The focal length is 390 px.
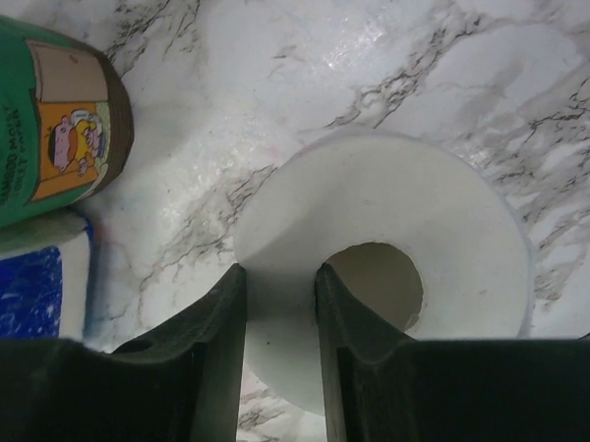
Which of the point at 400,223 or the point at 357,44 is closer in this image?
the point at 400,223

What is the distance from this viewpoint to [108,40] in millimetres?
237

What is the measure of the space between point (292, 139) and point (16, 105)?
139 millimetres

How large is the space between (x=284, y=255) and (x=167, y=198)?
0.15m

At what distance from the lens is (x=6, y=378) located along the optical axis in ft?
0.11

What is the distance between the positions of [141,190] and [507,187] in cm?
23.4

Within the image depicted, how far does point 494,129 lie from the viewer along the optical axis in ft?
0.73

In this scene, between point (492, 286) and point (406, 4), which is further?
point (406, 4)

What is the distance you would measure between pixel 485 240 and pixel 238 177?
16.3 centimetres

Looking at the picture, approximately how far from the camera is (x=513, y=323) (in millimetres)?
131

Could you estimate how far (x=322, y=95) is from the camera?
23.0 cm

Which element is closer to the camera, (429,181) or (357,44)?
(429,181)

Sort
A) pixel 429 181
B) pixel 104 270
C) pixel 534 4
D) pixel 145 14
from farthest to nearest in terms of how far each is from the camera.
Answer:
pixel 104 270
pixel 145 14
pixel 534 4
pixel 429 181

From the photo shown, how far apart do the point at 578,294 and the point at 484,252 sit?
0.563 feet

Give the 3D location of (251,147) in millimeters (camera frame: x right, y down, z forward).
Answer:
(-27, -46, 244)

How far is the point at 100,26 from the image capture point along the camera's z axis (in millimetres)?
235

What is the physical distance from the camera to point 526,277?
0.13m

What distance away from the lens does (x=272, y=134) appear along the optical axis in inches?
9.45

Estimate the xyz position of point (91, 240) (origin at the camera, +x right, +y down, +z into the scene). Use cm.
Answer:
(-13.3, 1.3, 25.3)

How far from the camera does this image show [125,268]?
27.8 cm

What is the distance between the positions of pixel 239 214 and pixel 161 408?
0.674 feet

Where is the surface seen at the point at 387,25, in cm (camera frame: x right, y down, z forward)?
(5.3, -11.1, 21.6)

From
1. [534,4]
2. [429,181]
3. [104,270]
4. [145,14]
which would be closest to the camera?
[429,181]
